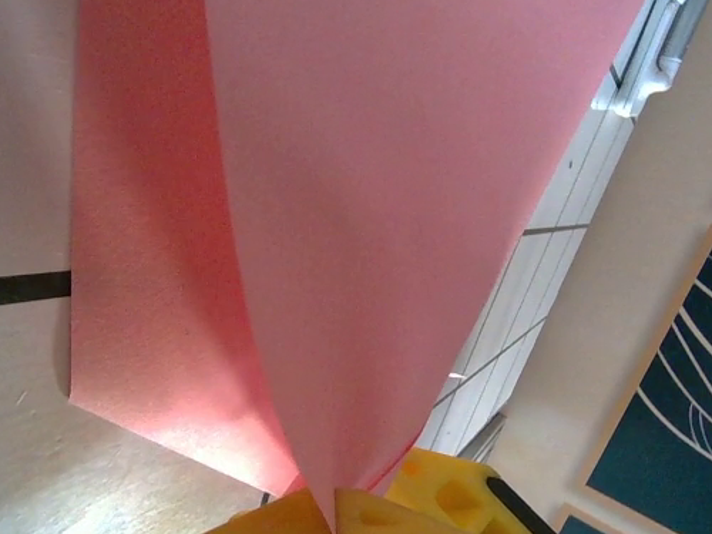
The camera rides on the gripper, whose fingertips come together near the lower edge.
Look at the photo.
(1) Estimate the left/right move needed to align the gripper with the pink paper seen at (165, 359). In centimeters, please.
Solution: It comes to 2.9 centimeters to the left.
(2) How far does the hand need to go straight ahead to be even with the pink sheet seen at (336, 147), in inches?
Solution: That'd be 1.7 inches.
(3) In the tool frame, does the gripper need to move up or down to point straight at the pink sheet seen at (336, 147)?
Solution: Shift up.
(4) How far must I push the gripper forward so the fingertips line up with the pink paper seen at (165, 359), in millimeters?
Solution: Approximately 19 millimeters.
